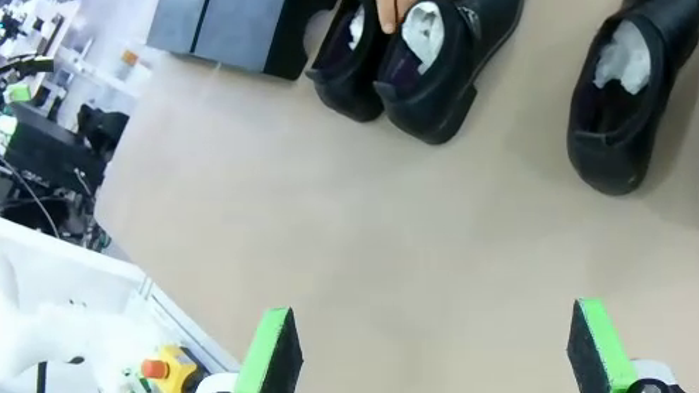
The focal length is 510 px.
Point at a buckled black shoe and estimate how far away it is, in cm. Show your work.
Location: (452, 30)
Endpoints: (408, 11), (491, 57)
Size in the image = sqrt((491 - 408)**2 + (57 - 11)**2) = 95 px
Real size ~ 9.9 cm
Depth = focal length * real size / size in the image = 510 * 9.9 / 95 = 53.1 cm
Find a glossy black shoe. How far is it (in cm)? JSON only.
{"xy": [622, 157], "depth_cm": 36.9}
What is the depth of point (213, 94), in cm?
81.1
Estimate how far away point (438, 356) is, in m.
0.46
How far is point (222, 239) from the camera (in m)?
0.67
